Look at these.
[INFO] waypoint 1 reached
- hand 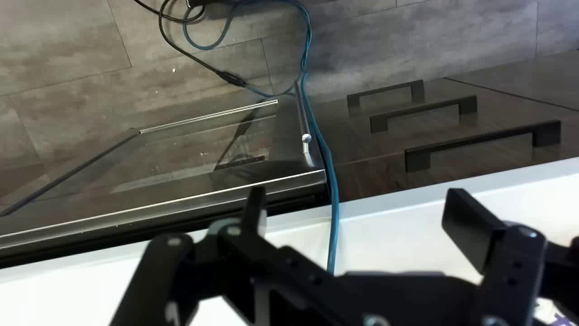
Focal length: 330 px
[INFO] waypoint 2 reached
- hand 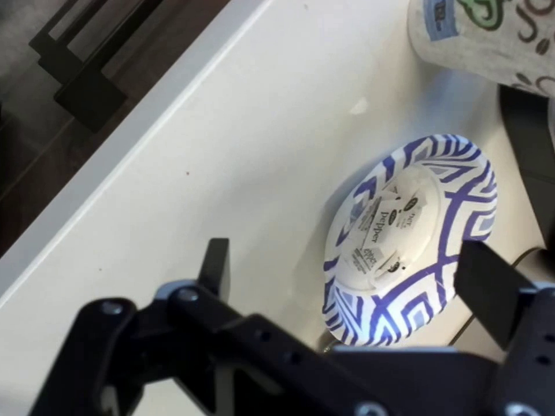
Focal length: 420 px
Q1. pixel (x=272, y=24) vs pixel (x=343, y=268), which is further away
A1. The farther one is pixel (x=343, y=268).

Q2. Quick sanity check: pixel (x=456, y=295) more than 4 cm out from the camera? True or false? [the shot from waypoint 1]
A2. true

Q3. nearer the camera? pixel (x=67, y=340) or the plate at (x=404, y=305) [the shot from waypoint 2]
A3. I'd say pixel (x=67, y=340).

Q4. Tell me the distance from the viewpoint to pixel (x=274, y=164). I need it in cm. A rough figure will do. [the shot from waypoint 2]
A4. I'd say 23 cm.

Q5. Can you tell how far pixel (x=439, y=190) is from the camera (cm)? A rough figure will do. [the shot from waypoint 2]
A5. Its depth is about 29 cm.

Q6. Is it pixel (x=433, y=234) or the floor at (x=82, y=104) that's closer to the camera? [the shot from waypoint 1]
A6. Pixel (x=433, y=234).

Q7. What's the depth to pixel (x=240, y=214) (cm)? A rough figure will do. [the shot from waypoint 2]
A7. The camera is 23 cm from pixel (x=240, y=214).

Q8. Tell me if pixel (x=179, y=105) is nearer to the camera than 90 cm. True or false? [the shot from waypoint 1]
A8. false

